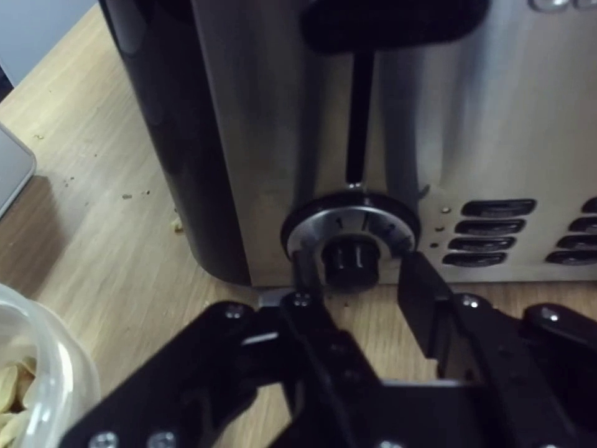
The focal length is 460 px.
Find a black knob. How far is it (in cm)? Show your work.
Pixel: (349, 256)
Opposite edges: (323, 264), (377, 264)
Span in pixels = 377 − 323 = 54 px
Real span ≈ 1.9 cm
Distance = focal length × real span / span in pixels = 460 × 1.9 / 54 = 16.2 cm
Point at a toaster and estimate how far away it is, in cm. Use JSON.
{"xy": [382, 128], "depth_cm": 12.7}
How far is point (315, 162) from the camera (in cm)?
13.8
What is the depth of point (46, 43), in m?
1.18
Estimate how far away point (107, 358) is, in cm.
19.6
